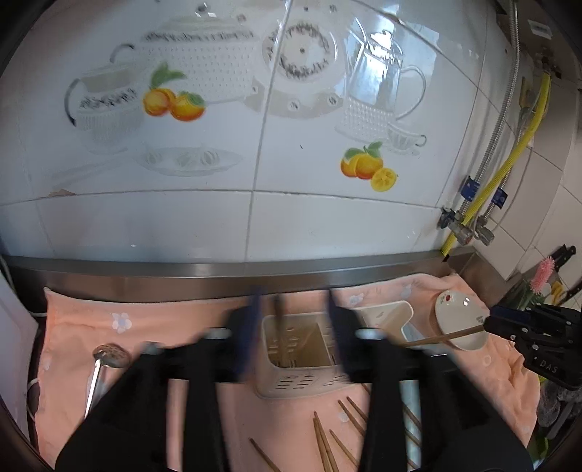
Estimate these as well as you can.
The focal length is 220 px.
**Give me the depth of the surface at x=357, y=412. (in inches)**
9.7 inches

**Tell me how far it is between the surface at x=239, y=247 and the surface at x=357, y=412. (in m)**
0.303 metres

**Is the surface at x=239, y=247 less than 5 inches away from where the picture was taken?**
no

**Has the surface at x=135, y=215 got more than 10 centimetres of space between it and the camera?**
yes

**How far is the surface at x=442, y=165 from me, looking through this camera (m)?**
0.302 metres

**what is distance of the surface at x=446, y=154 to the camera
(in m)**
0.291 metres

